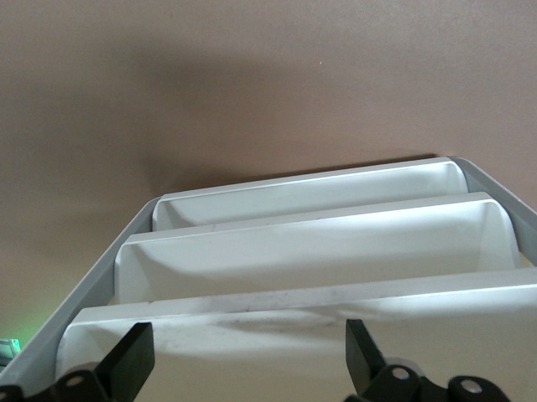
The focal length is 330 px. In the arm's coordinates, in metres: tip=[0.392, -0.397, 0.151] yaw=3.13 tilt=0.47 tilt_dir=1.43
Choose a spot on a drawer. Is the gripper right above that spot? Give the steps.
Drawer: at (318, 323)
Spot straight below the gripper: (250, 327)
Gap right in the image ≈ 0.034 m
Gap up in the image ≈ 0.005 m
Image right, in the arm's axes = (cos(yaw), sin(yaw)) = (cos(3.13), sin(3.13)) = (-1.000, 0.012)
Image up, in the arm's axes = (-sin(yaw), cos(yaw)) = (-0.012, -1.000)
Move = gap right · image right + gap up · image up = 0.034 · (-1.000, 0.012) + 0.005 · (-0.012, -1.000) = (-0.034, -0.005) m
Goal = tip + move = (0.392, -0.397) + (-0.034, -0.005) = (0.358, -0.402) m
Length of the move = √((-0.034)² + (-0.005)²) = 0.034 m
Lined up (within 0.02 m)? 0.034 ≥ 0.02, so no
